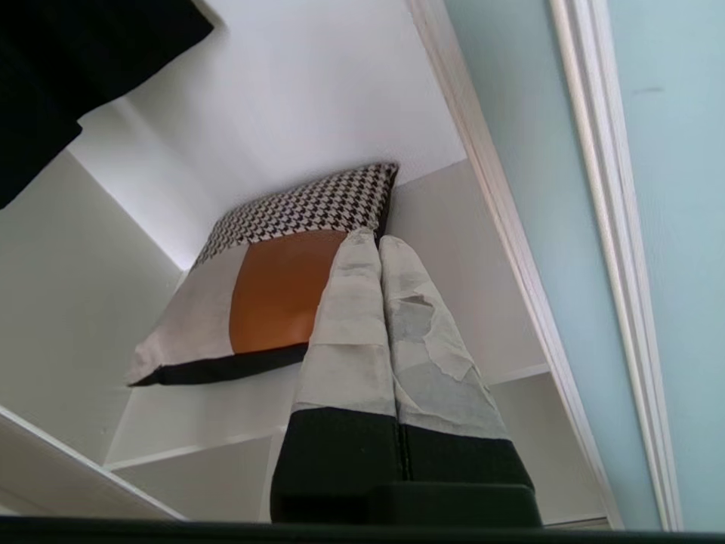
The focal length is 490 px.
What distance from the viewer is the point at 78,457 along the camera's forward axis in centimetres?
60.5

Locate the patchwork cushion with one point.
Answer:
[269,287]

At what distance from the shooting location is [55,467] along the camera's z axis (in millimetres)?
579

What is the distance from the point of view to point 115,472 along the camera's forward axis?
655 millimetres

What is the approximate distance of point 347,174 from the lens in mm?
718

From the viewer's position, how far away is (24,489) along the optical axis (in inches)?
21.56

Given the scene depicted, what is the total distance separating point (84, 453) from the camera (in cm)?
61.3

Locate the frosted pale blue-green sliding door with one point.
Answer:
[721,227]
